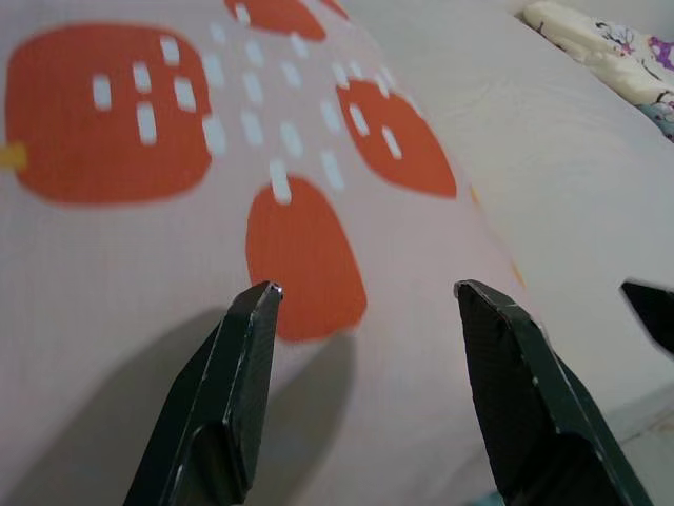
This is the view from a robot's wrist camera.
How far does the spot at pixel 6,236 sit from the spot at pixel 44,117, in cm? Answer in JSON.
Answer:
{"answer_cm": 4.4}
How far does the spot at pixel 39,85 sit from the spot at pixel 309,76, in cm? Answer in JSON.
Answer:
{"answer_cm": 10.5}
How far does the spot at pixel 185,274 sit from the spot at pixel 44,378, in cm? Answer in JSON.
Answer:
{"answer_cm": 4.3}
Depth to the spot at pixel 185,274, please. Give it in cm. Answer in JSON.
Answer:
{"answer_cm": 12.7}
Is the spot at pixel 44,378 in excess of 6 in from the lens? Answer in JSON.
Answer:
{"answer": false}
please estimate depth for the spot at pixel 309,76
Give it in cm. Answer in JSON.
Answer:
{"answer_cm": 19.7}
